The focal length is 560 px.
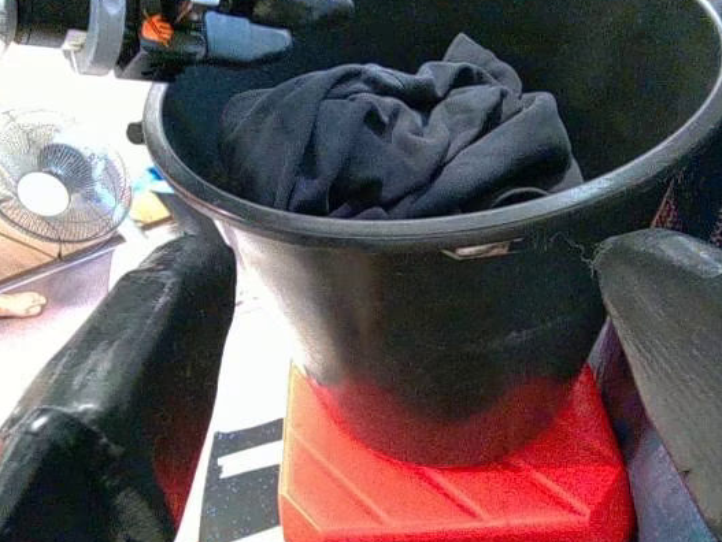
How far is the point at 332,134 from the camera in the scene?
0.30 metres

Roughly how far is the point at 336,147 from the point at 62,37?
138 millimetres

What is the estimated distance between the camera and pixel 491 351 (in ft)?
0.95

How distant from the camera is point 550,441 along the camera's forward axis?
0.43 meters

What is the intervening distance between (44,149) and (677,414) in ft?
4.51

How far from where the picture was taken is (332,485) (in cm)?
45.0

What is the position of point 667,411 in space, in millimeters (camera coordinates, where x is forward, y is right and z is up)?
(86, 47, -22)

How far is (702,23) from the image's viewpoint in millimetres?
274

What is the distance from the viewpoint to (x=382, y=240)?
196 mm

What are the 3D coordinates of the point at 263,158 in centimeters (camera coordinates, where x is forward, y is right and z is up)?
(30.3, -5.3, 6.2)

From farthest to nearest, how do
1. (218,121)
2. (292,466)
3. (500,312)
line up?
(292,466)
(218,121)
(500,312)

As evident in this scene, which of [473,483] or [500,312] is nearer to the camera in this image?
[500,312]

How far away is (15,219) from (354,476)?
119.8cm

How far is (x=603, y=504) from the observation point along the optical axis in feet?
1.31

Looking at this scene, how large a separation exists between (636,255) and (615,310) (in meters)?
0.01

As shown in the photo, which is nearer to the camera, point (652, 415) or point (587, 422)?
point (652, 415)

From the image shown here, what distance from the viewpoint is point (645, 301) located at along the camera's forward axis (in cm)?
9.1

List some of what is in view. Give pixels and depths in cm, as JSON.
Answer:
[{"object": "bucket", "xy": [459, 230], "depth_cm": 19.4}, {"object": "small fan", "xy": [48, 182], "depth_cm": 120.9}]
